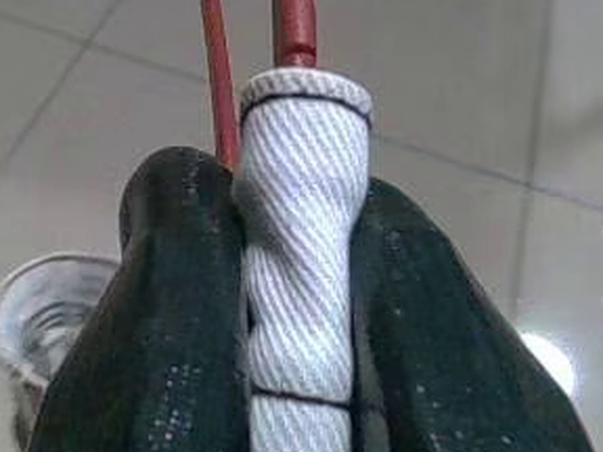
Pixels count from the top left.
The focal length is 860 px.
Say whether the white fabric at column 300, row 256 is located less than 5.1 inches from the camera that shot this. (Y/N) Y
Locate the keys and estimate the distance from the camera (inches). I don't see any keys in this image.
In this picture, how far from the camera is point column 260, row 354? No need to be exact. 3 inches
What is the distance between the camera and point column 459, row 279? No need to be exact. 3 inches
